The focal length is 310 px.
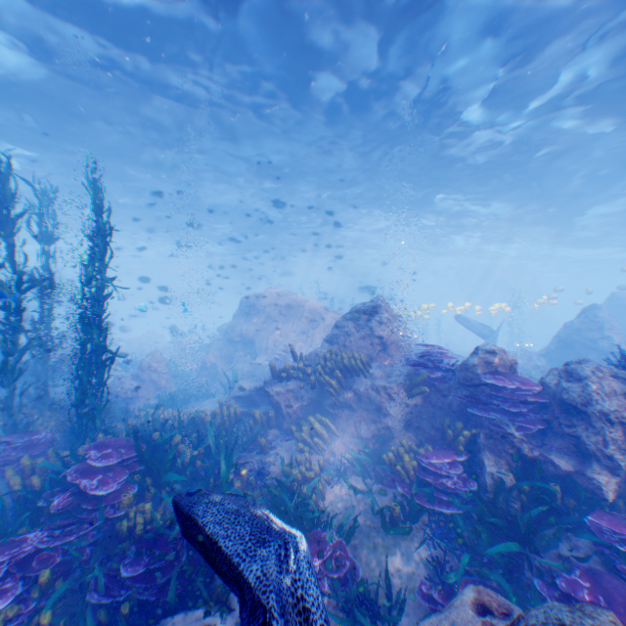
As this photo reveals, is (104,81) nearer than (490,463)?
No

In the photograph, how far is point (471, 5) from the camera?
28.2 ft

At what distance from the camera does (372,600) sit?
4.57 metres

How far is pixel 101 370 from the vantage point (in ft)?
24.5

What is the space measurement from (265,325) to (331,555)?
14063mm

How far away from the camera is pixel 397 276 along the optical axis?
2603 inches

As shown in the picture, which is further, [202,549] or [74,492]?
[74,492]

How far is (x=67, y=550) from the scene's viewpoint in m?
4.97

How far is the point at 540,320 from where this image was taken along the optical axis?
4572cm

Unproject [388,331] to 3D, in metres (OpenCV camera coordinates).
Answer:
(2.34, 0.56, 9.68)

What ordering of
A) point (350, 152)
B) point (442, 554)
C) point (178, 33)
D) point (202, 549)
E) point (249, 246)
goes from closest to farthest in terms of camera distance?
point (202, 549), point (442, 554), point (178, 33), point (350, 152), point (249, 246)

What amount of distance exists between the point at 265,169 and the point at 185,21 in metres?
9.58

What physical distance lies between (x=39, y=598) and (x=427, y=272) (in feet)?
202

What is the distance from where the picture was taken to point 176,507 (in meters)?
2.51

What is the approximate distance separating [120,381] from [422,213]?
2411 centimetres

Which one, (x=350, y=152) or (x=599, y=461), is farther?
(x=350, y=152)

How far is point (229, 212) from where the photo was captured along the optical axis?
27.3 m

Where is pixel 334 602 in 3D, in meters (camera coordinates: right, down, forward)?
(0.31, 4.27, 4.62)

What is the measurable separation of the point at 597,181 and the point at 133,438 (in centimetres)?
2663

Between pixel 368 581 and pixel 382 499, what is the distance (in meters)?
1.44

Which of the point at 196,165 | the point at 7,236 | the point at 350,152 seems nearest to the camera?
the point at 7,236

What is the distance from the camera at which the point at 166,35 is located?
987cm

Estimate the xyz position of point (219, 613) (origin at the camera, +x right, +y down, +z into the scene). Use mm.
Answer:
(-1307, 4208, 4379)
